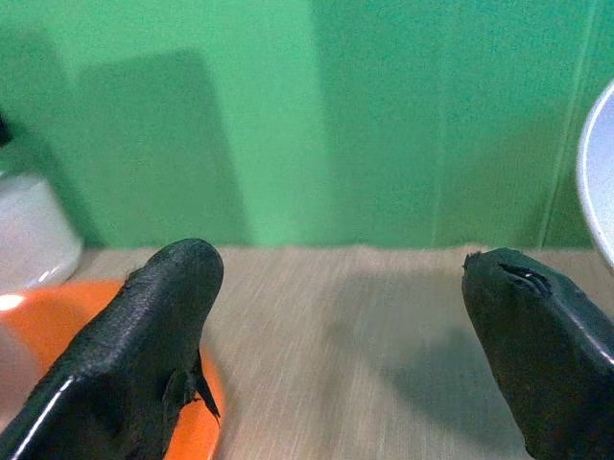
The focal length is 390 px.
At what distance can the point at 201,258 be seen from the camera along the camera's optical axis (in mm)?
91

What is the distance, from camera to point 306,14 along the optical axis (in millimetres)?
254

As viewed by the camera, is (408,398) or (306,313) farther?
(306,313)

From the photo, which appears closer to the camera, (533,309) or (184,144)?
(533,309)

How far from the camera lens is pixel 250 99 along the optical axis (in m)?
0.292

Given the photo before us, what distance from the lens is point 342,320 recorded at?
0.293 metres

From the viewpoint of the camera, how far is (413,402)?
229 mm

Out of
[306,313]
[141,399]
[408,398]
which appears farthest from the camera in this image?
[306,313]

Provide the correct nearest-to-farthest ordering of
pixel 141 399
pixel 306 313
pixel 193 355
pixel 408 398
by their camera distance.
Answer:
pixel 141 399 → pixel 193 355 → pixel 408 398 → pixel 306 313

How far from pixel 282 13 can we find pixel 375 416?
0.848ft

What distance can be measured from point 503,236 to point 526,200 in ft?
0.108

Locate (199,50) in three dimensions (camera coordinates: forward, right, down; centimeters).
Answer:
(28.1, -8.0, -12.9)

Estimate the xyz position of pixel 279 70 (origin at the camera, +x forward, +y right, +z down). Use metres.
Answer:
(0.276, -0.022, -0.112)

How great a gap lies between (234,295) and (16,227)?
0.667 ft

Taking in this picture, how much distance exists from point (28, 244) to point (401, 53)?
35.5 cm

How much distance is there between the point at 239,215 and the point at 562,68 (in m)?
0.258

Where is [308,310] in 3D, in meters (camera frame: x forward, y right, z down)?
(0.306, -0.001, 0.063)

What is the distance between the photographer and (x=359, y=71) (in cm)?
26.5

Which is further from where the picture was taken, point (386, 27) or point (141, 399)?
point (386, 27)

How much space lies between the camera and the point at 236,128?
0.307 m

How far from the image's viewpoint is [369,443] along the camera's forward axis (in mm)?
211

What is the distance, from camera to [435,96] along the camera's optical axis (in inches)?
10.31

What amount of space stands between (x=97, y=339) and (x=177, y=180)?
0.301m
